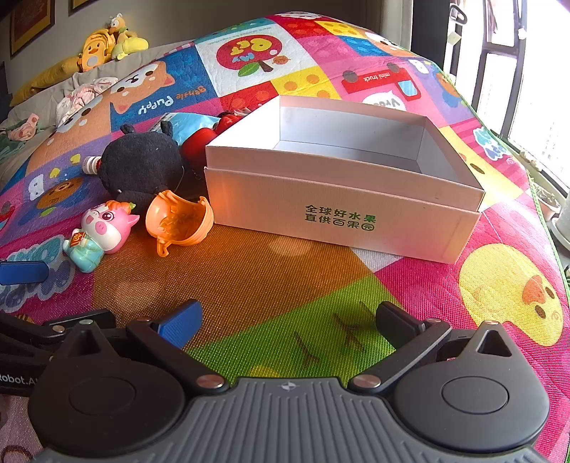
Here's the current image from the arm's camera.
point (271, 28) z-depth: 45.1 cm
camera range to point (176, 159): 22.7 cm
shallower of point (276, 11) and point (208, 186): point (208, 186)
